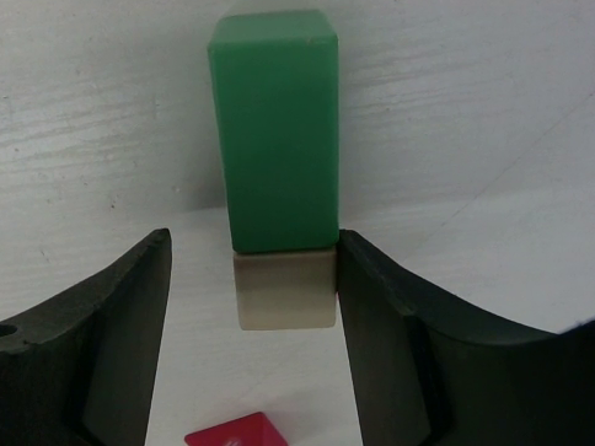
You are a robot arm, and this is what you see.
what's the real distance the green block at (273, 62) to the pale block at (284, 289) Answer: About 2.6 in apart.
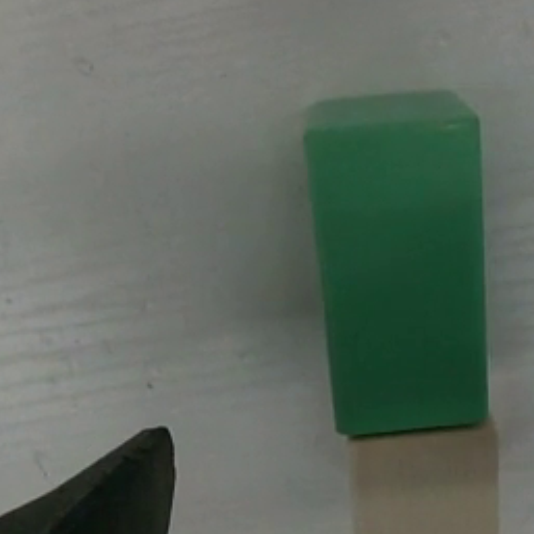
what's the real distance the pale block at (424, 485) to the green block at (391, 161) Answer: About 2.6 in apart.
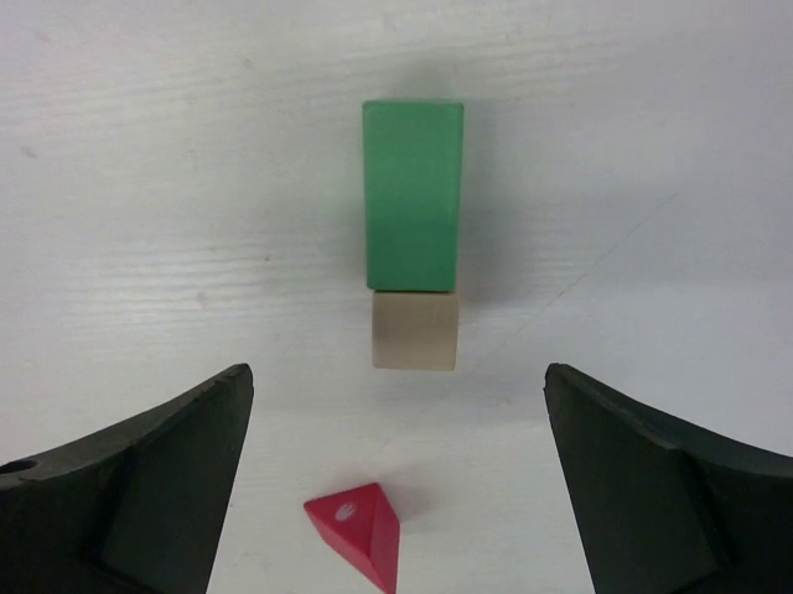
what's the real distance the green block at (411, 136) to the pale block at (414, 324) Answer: About 2.4 in apart.
